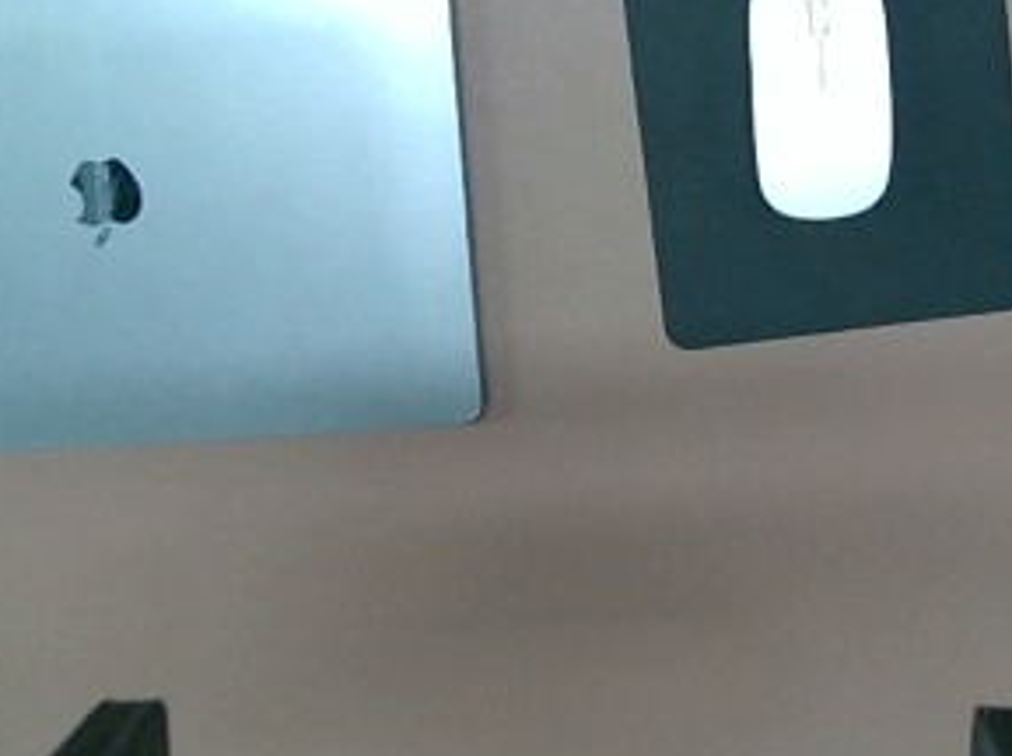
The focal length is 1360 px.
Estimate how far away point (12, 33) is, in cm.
57.6
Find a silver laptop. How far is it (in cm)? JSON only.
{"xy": [99, 201], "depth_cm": 58.6}
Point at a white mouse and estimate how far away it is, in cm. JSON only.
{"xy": [814, 1], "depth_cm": 58.4}
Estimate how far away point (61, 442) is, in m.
0.601
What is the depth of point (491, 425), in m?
0.609
